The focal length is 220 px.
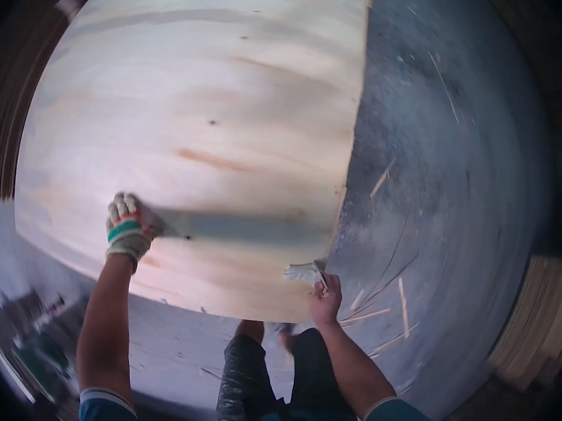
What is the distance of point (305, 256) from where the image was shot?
56.9 centimetres

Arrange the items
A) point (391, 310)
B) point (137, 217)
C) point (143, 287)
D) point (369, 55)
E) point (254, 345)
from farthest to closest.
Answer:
point (391, 310) > point (369, 55) > point (254, 345) > point (143, 287) > point (137, 217)

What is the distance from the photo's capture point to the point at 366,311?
4.220 feet

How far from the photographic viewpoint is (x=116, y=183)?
17.24 inches

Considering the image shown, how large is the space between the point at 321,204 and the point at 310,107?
0.870ft

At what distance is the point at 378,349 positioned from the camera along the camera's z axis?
55.38 inches

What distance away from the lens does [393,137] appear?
1.198 m

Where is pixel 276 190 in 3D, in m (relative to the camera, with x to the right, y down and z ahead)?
(-0.012, -0.051, 0.535)

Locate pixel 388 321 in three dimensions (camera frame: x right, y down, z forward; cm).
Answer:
(82.6, 87.0, 135.2)

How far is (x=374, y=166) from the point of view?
1.183 meters

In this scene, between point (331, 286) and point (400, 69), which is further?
point (400, 69)

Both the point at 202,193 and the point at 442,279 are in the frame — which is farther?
the point at 442,279

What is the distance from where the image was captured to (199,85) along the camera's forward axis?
455 millimetres

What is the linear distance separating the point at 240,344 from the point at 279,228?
42.7 centimetres

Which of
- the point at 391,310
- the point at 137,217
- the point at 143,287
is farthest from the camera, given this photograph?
the point at 391,310

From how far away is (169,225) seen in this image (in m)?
0.487

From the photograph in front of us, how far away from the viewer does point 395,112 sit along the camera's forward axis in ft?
3.937

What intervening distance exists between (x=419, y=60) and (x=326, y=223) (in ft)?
5.932

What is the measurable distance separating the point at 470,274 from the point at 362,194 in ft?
5.530

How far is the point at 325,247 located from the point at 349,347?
279 millimetres

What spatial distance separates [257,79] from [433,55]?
2.082 metres

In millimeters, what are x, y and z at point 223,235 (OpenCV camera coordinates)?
(-142, 61, 519)
